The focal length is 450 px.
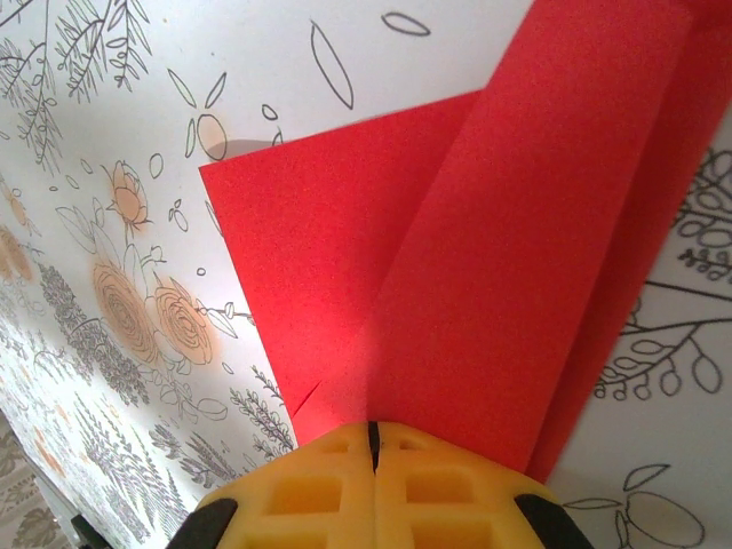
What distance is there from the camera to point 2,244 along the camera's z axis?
0.224 meters

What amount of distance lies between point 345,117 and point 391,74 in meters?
0.010

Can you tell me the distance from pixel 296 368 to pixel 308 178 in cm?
4.6

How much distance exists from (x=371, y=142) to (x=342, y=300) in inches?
1.25

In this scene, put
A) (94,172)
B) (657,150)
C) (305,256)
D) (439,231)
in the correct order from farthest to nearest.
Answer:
(94,172) → (305,256) → (439,231) → (657,150)

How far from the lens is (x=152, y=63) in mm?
91

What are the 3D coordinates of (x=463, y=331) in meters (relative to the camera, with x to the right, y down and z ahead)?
(0.015, 0.009, 0.071)

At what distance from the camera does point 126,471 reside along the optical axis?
0.259 m

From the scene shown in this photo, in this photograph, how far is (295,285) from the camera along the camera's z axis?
0.093m

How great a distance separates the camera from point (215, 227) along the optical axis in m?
0.101

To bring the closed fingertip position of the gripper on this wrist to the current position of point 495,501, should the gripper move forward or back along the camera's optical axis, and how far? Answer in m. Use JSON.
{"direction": "back", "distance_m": 0.032}

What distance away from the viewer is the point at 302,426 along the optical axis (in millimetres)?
109

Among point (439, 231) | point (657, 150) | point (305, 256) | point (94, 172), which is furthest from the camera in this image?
point (94, 172)

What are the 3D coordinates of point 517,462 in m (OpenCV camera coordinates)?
(0.025, 0.031, 0.074)

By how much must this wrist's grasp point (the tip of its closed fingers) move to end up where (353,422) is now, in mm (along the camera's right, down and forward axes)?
(-4, -6, -5)

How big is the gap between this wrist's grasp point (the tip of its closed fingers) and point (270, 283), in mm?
41

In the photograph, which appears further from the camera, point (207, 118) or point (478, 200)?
point (207, 118)

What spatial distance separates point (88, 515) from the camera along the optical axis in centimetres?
44.3

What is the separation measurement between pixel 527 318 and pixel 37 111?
0.506 ft

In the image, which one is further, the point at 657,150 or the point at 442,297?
the point at 442,297

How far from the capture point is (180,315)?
130 millimetres

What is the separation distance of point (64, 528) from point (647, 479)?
79.6cm

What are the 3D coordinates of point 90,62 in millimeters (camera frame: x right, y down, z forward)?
(-67, -51, 106)

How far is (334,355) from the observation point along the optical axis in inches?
3.70

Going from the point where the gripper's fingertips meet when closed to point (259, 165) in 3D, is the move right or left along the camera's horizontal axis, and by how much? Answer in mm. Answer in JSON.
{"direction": "left", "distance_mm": 22}

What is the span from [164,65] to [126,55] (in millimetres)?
14
